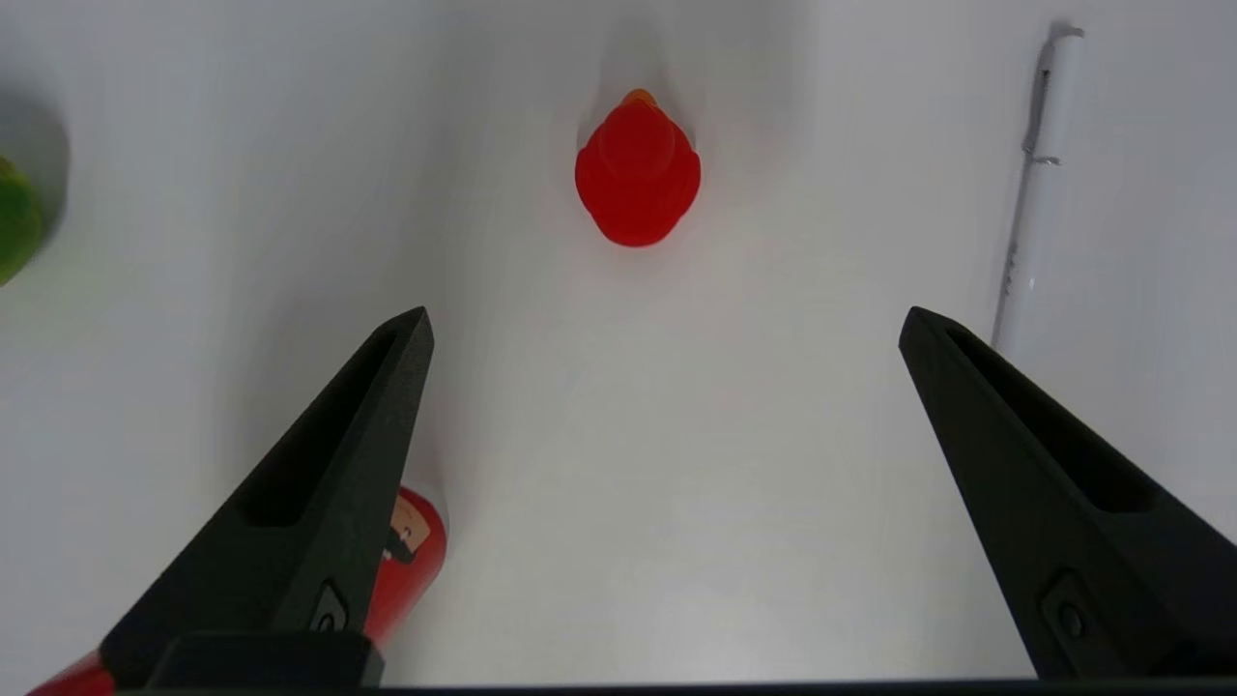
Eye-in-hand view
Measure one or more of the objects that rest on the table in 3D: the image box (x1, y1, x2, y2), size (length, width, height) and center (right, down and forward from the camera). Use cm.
red rubber duck: [575, 89, 701, 247], [4.3, 4.2, 4.2], [0.8, -6.2, 23.2] cm

